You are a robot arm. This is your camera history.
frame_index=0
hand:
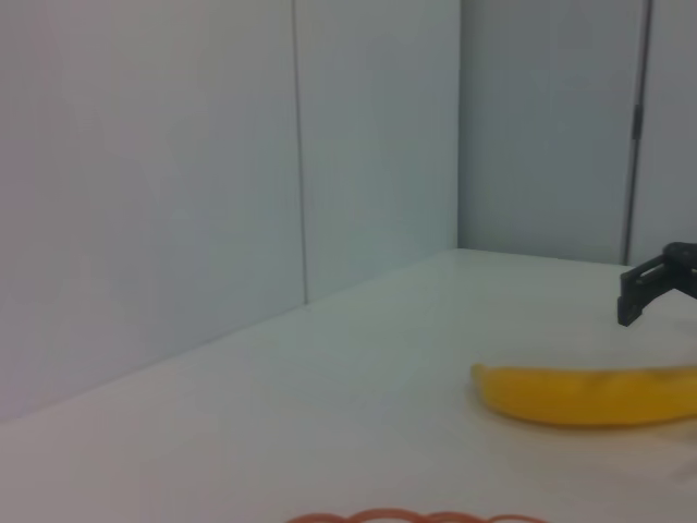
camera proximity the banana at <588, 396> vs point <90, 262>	the banana at <588, 396>
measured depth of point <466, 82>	95 cm
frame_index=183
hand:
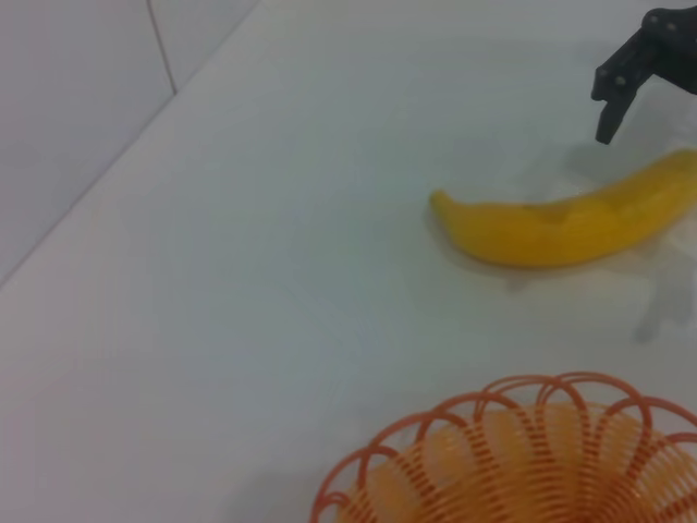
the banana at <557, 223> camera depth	40 cm
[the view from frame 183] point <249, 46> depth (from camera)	68 cm
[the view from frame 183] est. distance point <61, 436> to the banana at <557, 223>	31 cm
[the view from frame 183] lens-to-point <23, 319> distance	44 cm
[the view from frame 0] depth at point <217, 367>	58 cm
